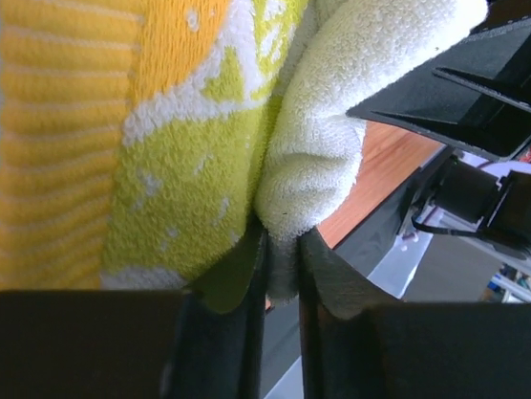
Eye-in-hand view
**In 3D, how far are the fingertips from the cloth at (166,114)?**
Around 8 centimetres.

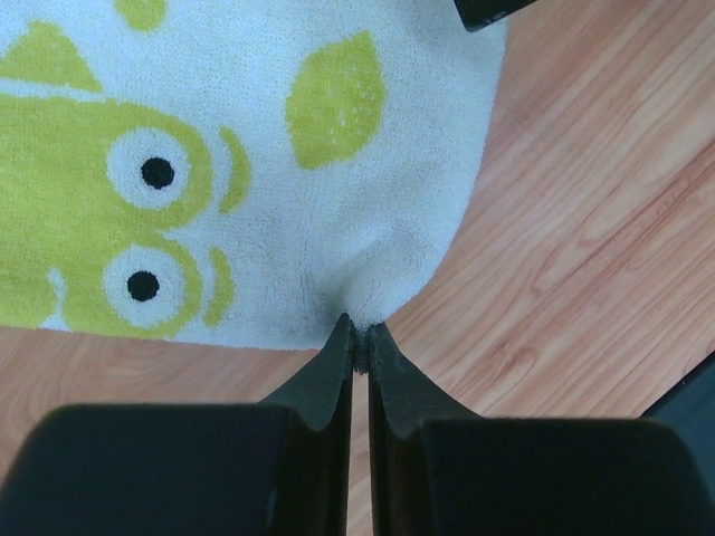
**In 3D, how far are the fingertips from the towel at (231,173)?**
Around 7 centimetres.

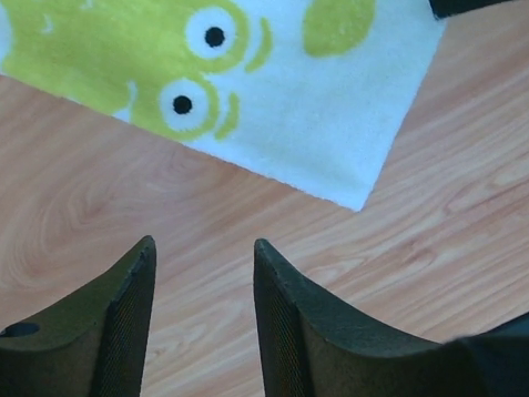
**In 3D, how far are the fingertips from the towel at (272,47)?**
Around 11 centimetres.

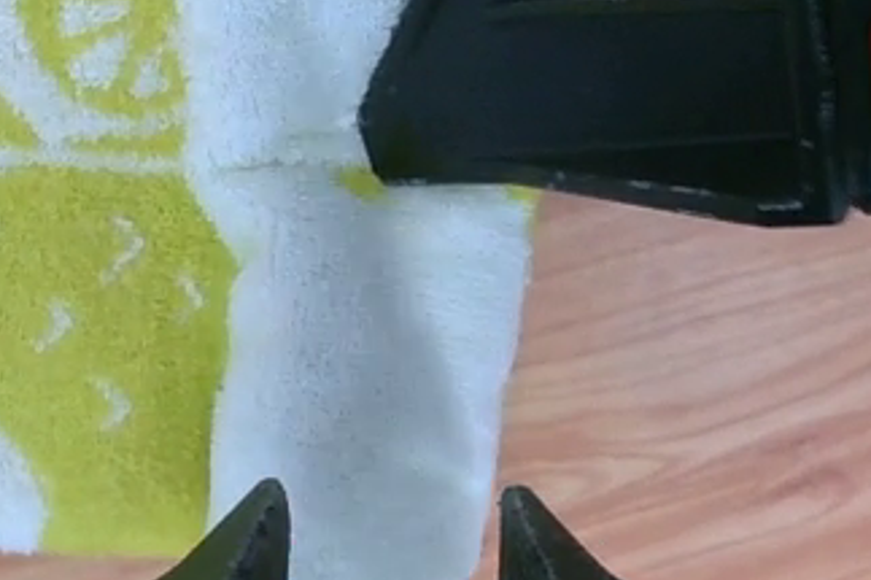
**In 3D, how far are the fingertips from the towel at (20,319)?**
Around 7 centimetres.

